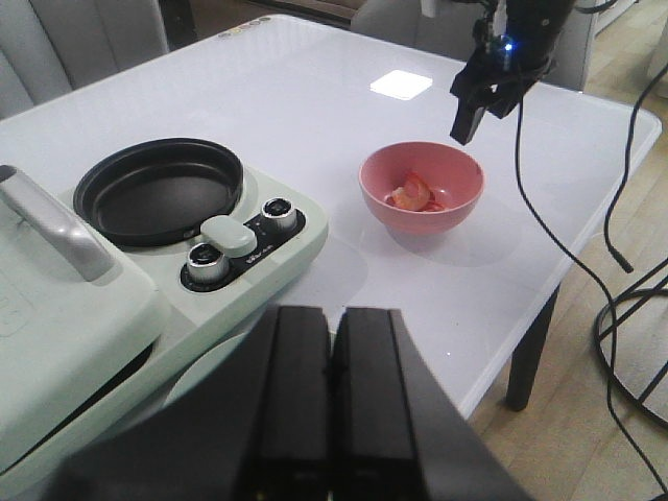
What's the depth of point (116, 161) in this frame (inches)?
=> around 22.1 in
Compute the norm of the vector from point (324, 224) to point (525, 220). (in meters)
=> around 0.241 m
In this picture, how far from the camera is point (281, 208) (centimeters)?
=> around 48.6 cm
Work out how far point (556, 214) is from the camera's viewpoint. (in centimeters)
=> around 58.6 cm
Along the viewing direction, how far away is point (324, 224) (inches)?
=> around 19.5 in
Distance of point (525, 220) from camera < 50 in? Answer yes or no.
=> yes
